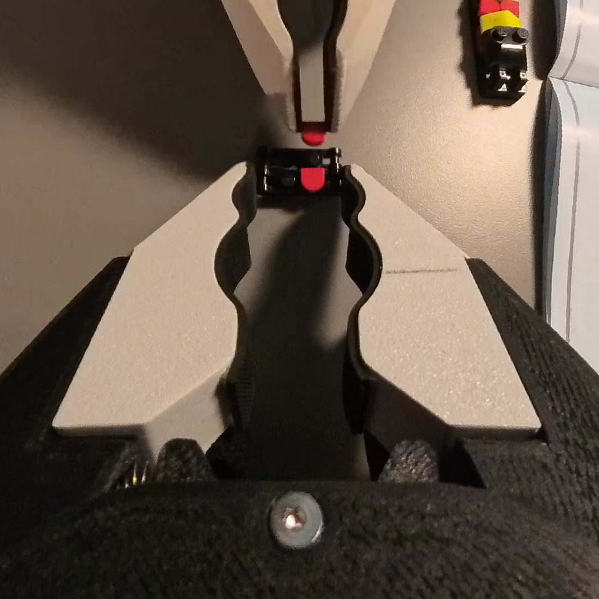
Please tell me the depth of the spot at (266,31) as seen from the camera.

approximately 0.108m

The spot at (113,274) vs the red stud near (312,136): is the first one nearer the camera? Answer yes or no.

yes

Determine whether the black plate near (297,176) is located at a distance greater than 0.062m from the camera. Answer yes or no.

yes

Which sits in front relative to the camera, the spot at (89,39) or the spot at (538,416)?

the spot at (538,416)

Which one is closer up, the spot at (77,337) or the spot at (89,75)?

the spot at (77,337)

